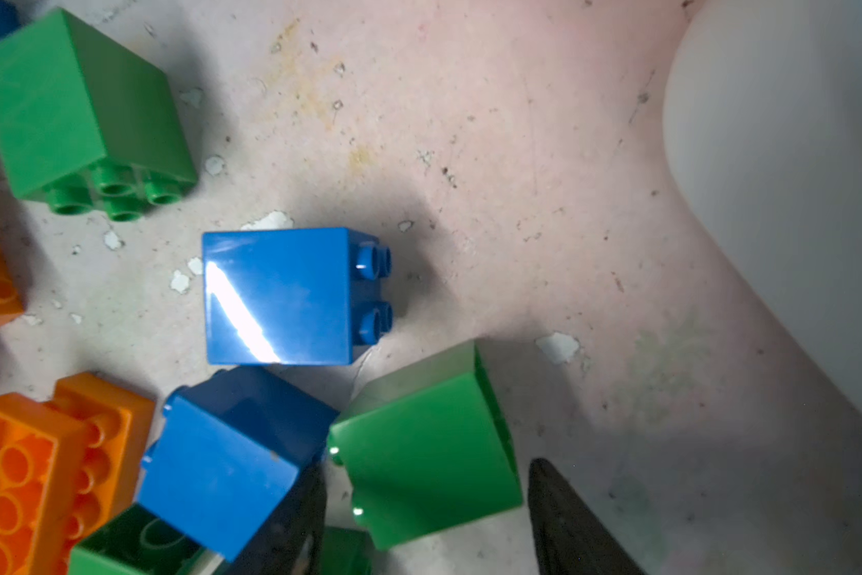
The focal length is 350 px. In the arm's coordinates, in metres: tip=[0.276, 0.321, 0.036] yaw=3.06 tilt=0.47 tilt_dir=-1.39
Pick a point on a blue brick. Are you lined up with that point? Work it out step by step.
Blue brick: pixel (226, 466)
Going straight down, the gripper lands at: (419, 478)
Gap right in the image ≈ -0.050 m
Gap up in the image ≈ 0.005 m
Image right, in the arm's axes = (cos(yaw), sin(yaw)) = (cos(3.06), sin(3.06)) = (-0.997, 0.082)
Image up, in the arm's axes = (-sin(yaw), cos(yaw)) = (-0.082, -0.997)
Move = gap right × image right + gap up × image up = -0.050 × (-0.997, 0.082) + 0.005 × (-0.082, -0.997) = (0.049, -0.009) m
Target = tip + move = (0.276, 0.321) + (0.049, -0.009) = (0.325, 0.312) m
Distance to move = √(0.049² + (-0.009)²) = 0.050 m
Lined up (within 0.02 m)? 0.050 ≥ 0.02, so no
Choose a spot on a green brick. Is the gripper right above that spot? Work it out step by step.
Green brick: pixel (429, 450)
Going straight down, the gripper lands at: (419, 478)
Gap right in the image ≈ 0.004 m
Gap up in the image ≈ 0.012 m
Image right, in the arm's axes = (cos(yaw), sin(yaw)) = (cos(3.06), sin(3.06)) = (-0.997, 0.082)
Image up, in the arm's axes = (-sin(yaw), cos(yaw)) = (-0.082, -0.997)
Move = gap right × image right + gap up × image up = 0.004 × (-0.997, 0.082) + 0.012 × (-0.082, -0.997) = (-0.005, -0.012) m
Target = tip + move = (0.276, 0.321) + (-0.005, -0.012) = (0.271, 0.309) m
Distance to move = √((-0.005)² + (-0.012)²) = 0.013 m
Lined up (within 0.02 m)? 0.013 < 0.02, so yes
